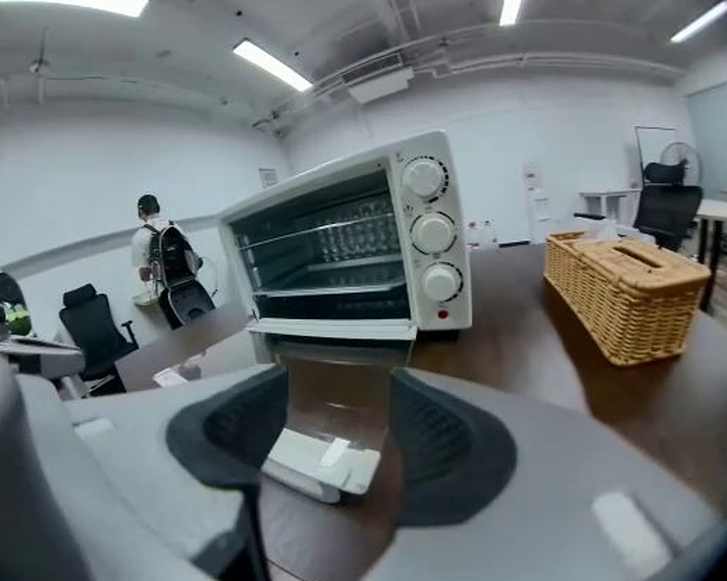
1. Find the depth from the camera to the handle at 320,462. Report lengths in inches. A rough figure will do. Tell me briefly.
The handle at 320,462 sits 6 in from the camera.
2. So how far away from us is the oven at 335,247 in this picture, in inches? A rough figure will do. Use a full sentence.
The oven at 335,247 has a depth from the camera of 22 in.
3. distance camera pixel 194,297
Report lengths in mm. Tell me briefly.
The depth of pixel 194,297 is 1378 mm.
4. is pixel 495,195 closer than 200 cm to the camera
No.
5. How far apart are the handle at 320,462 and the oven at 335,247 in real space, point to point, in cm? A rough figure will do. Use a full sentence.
The Euclidean distance from the handle at 320,462 to the oven at 335,247 measures 47 cm.
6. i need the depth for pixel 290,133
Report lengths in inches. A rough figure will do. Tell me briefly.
Along the camera's viewing axis, pixel 290,133 is 137 in out.
